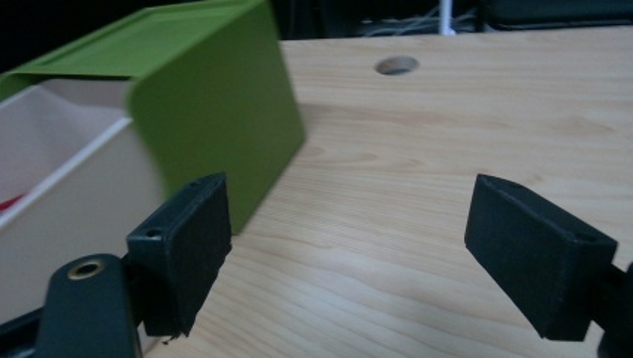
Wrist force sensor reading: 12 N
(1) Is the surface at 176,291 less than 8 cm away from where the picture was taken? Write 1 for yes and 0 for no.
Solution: 1
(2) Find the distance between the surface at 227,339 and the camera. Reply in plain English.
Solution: I'd estimate 18.5 cm.
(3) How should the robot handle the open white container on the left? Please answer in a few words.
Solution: Gently, without tipping out its contents.
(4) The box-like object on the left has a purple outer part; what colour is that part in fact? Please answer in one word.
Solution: Green
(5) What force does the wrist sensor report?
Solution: The wrist sensor reports a force of 12 N.
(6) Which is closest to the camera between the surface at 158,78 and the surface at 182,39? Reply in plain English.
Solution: The closer one is the surface at 158,78.
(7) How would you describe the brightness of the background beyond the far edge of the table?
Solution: The background beyond the table is very dark.
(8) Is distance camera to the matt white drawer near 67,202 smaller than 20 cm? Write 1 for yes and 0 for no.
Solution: 1
